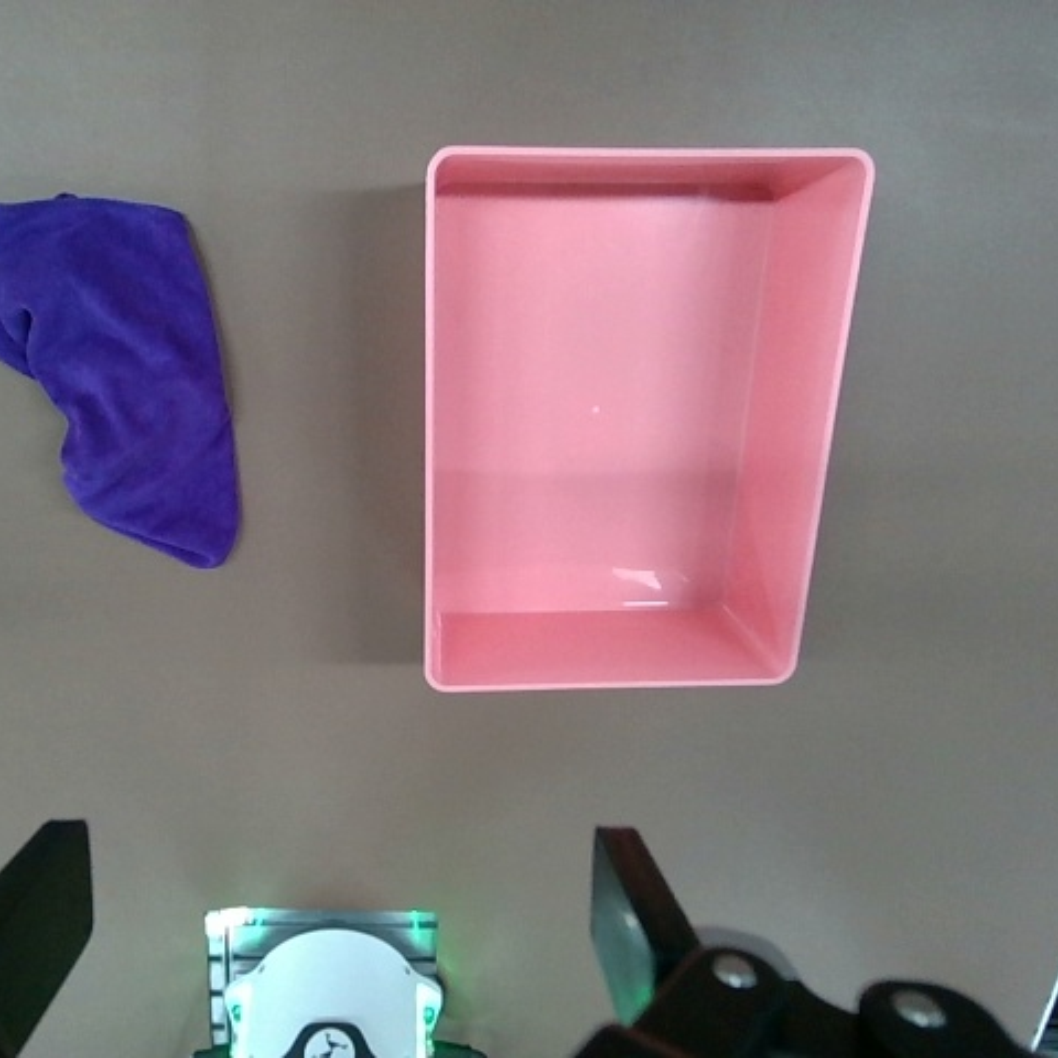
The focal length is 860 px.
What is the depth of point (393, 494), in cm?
60.6
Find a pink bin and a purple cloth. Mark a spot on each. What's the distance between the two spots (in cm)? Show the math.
Pink bin: pixel (638, 309), depth ≈ 56.5 cm
Purple cloth: pixel (89, 296), depth ≈ 53.1 cm
Offset across the image ≈ 35.2 cm
Depth offset = 56.5 − 53.1 = 3.4 cm
Total distance = √(offset across the image² + depth offset²) = √(35.2² + 3.4²) = 35.4 cm
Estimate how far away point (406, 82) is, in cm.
51.9
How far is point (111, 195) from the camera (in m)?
0.536
